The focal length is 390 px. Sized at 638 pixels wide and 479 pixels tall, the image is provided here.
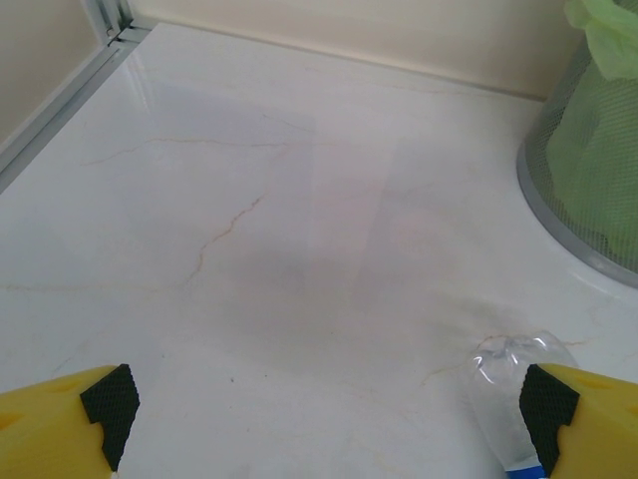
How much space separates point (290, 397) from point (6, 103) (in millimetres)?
417

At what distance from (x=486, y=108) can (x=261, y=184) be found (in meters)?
0.26

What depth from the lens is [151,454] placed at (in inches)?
8.93

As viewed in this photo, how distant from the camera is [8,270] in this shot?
28.4 centimetres

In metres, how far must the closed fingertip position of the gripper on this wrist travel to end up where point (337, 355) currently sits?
0.18

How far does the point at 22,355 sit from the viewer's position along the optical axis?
0.25 m

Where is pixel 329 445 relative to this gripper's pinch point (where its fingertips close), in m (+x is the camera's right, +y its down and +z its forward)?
(0.004, 0.090, 0.142)

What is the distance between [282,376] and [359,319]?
2.61 inches

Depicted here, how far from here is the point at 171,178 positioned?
0.34m

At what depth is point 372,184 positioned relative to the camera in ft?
1.15

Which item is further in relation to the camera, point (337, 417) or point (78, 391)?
point (337, 417)

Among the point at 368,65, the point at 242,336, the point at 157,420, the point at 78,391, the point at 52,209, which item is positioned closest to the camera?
the point at 78,391

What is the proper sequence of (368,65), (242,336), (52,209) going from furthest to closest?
(368,65) → (52,209) → (242,336)

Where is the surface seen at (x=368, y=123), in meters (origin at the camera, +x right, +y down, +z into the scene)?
(0.049, -0.117, 0.396)

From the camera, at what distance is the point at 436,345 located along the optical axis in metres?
0.27

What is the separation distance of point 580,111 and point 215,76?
1.134 ft

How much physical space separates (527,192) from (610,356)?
0.15m

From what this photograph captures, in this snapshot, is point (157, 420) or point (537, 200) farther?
point (537, 200)

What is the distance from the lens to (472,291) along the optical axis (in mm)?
298

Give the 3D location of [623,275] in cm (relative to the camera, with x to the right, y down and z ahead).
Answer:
(23.9, 2.9, 30.5)

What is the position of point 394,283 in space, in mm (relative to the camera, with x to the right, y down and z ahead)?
(57, 34, 298)

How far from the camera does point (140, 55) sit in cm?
43.4

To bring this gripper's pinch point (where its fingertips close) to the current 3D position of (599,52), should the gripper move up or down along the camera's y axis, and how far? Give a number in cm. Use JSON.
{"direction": "up", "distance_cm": 14.7}

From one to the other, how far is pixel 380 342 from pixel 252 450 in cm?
10.6

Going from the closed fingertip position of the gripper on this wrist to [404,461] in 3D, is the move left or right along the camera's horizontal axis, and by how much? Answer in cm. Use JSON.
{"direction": "right", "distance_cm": 4.9}

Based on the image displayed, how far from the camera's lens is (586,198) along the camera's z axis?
0.30 metres

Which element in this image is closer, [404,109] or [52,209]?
[52,209]
